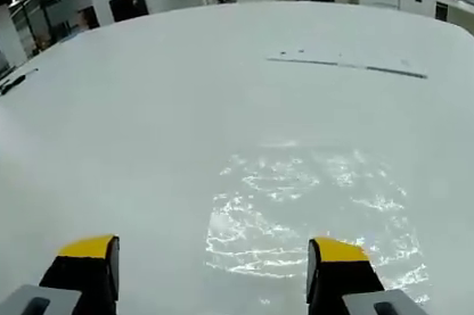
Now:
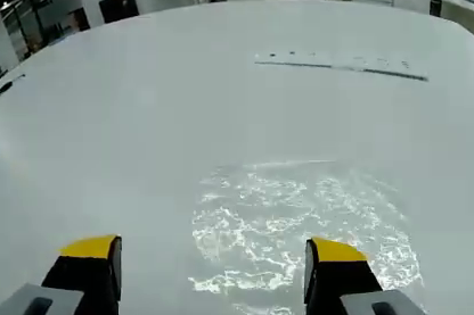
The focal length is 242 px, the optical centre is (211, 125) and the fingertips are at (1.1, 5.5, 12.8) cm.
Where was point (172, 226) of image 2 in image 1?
[184, 219]
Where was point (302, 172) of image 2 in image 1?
[313, 164]
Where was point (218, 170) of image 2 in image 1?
[231, 161]
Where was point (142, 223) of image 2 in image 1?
[154, 217]
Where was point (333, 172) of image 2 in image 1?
[341, 164]
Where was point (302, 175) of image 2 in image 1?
[313, 167]
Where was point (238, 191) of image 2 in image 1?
[253, 181]
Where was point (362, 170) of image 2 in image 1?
[370, 162]
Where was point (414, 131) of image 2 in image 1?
[415, 126]
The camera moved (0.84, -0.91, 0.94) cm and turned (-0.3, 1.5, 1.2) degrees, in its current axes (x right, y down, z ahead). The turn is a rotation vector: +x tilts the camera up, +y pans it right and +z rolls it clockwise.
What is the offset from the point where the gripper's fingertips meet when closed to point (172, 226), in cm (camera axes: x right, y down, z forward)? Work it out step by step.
In image 1: (184, 219)
Lens distortion: too large to triangulate
Estimated depth ~ 18.0 cm
Right of the camera ~ -3.1 cm
Down from the camera ~ 8.2 cm
From the fingertips = (right, down, depth) - fingertips = (-3.1, 8.2, 18.0) - (1.1, 5.5, 12.8) = (-4.2, 2.7, 5.2) cm
Is that point where the fingertips would close? no
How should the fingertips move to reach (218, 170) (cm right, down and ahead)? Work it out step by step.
In image 1: (231, 161)
Lens distortion: small
With the camera's turn undone = (231, 161) rotated by (0.3, -1.5, -1.2) degrees = (225, 159)
Parallax in y = 159 - 170 = -11 px
Pixels from centre = 159 - 125 = 34 px
Depth = (focal length * move down - pixels from centre * move ahead) / parallax = (242 * (-0.91) - 34 * 0.94) / (-11) = (-220.22 - 31.96) / (-11) = -252.18 / (-11) = 22.9 cm
Right of the camera = (x - centre x) * depth / focal length = (218 - 211) * 22.9 / 242 = 0.7 cm
Down from the camera = (y - centre y) * depth / focal length = (170 - 125) * 22.9 / 242 = 4.3 cm
From the fingertips = (right, down, depth) - fingertips = (0.7, 4.3, 22.9) - (1.1, 5.5, 12.8) = (-0.4, -1.2, 10.1) cm
Is that point where the fingertips would close? no
